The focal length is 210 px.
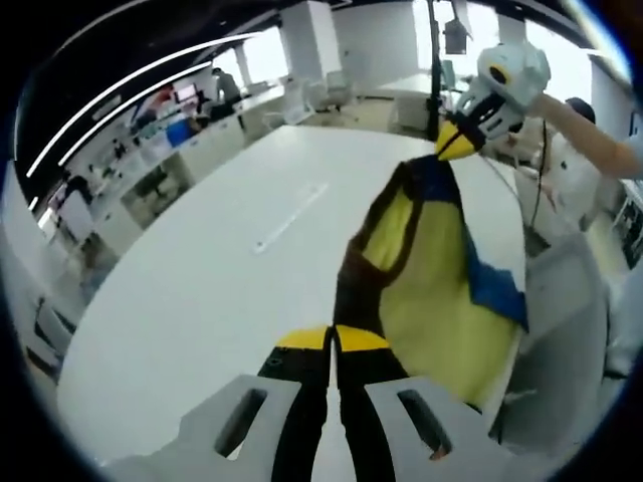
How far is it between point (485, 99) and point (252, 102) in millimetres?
2988

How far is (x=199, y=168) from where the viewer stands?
1.84 metres

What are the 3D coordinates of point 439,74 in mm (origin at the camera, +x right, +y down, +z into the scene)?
(484, -714, 646)

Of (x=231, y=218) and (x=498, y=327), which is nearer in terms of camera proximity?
(x=498, y=327)

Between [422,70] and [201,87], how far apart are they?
7.17 metres

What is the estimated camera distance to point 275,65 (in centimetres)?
446.4

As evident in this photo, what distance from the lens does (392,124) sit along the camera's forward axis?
2.25m

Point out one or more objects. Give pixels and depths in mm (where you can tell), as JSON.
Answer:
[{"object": "garment", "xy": [432, 271]}, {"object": "white table", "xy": [201, 291], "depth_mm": 418}]

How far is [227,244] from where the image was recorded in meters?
0.51

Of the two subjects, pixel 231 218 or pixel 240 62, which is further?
pixel 240 62

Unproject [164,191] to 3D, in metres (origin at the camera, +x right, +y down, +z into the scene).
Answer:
(-2.284, -0.619, 2.238)

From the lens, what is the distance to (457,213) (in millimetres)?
247

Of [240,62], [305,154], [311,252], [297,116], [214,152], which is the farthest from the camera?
[240,62]

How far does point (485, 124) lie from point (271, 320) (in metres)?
0.44

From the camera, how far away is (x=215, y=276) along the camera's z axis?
1.453 feet

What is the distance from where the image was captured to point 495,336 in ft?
0.78

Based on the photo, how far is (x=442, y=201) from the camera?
0.23 metres

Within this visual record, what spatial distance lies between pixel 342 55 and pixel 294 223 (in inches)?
204.60
